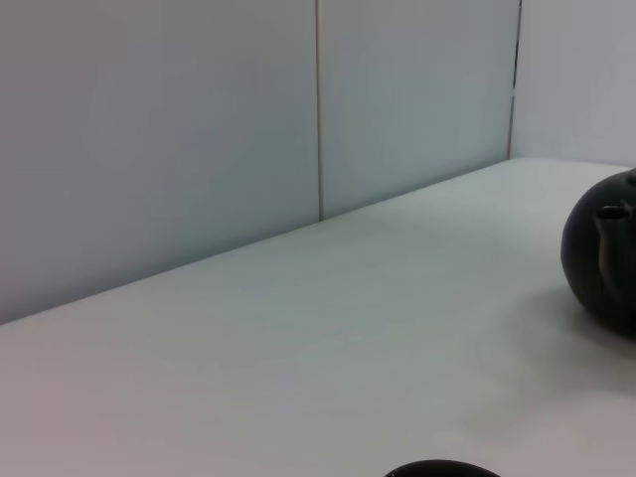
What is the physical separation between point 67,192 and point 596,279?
0.335 metres

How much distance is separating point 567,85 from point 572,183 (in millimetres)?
171

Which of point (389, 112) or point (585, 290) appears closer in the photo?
point (585, 290)

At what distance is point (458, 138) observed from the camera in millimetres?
770

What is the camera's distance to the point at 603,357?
1.084 ft

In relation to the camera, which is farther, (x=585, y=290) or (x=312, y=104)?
(x=312, y=104)

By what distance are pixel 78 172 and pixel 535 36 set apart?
0.650 metres

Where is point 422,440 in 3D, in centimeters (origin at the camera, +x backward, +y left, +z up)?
(-26.7, -4.9, -8.8)

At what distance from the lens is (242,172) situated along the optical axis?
1.706 ft

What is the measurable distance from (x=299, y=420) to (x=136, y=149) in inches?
9.88

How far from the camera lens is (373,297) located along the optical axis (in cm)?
41.7

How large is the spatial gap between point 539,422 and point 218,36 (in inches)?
14.05

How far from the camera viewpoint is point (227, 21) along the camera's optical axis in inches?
18.69

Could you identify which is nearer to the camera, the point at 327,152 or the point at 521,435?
the point at 521,435

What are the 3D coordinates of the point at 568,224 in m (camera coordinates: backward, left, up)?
(-0.363, -0.153, 0.010)

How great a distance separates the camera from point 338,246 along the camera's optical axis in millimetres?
524

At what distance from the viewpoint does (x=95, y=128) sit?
16.44 inches

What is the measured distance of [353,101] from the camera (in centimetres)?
60.4

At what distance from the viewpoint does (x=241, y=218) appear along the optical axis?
0.531 m

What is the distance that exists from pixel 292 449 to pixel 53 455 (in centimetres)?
10.5

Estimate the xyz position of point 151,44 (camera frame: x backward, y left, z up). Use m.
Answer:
(-0.433, 0.113, 0.140)

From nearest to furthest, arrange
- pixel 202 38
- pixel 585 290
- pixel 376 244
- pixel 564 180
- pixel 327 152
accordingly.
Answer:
pixel 585 290, pixel 202 38, pixel 376 244, pixel 327 152, pixel 564 180

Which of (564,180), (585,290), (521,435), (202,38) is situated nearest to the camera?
(521,435)
